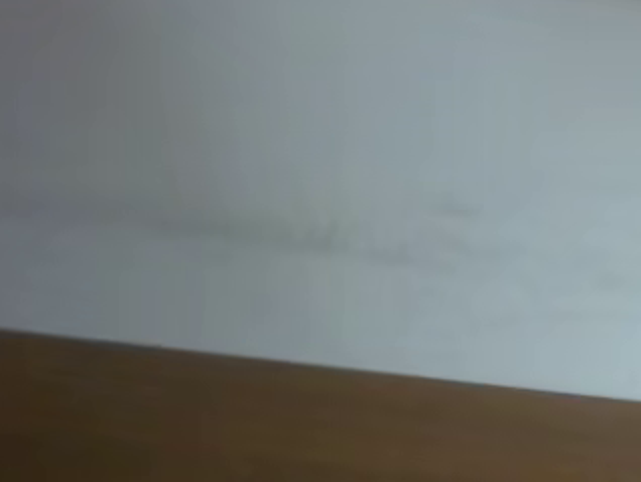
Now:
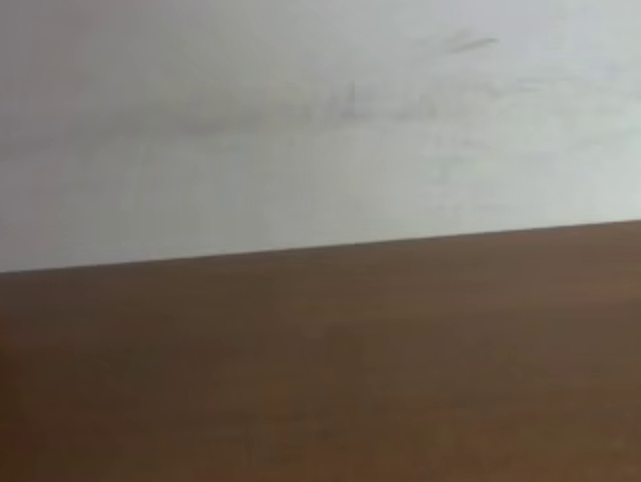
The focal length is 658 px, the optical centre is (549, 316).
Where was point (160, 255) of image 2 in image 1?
[98, 336]
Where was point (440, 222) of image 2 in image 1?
[391, 361]
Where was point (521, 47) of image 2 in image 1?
[503, 223]
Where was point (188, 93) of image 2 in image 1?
[173, 195]
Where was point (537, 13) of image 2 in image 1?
[524, 197]
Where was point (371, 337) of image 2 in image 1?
out of view
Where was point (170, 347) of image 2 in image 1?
[85, 453]
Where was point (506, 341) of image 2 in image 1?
out of view
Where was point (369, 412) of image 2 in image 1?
out of view
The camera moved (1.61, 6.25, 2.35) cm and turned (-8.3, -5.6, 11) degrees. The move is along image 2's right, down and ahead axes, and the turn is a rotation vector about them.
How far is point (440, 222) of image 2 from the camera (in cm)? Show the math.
Match in image 1: (391, 361)
Lens distortion: small
With the camera's turn undone = (391, 361) rotated by (8.3, 5.6, -11) degrees = (460, 289)
Parallax in y = 289 − 222 = 67 px
Pixels from centre = 289 − 316 = -27 px
Depth = (focal length × move down − pixels from centre × move ahead) ÷ parallax = (658 × 6.25 − (-27) × 2.35) ÷ 67 = (4112.5 − (-63.45)) ÷ 67 = 4175.95 ÷ 67 = 62.3 cm
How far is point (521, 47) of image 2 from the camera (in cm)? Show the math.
Match in image 1: (503, 223)
Lens distortion: small
With the camera's turn undone = (503, 223) rotated by (8.3, 5.6, -11) degrees = (540, 129)
Parallax in y = 129 − 47 = 82 px
Pixels from centre = 129 − 316 = -187 px
Depth = (focal length × move down − pixels from centre × move ahead) ÷ parallax = (658 × 6.25 − (-187) × 2.35) ÷ 82 = (4112.5 − (-439.45)) ÷ 82 = 4551.95 ÷ 82 = 55.5 cm
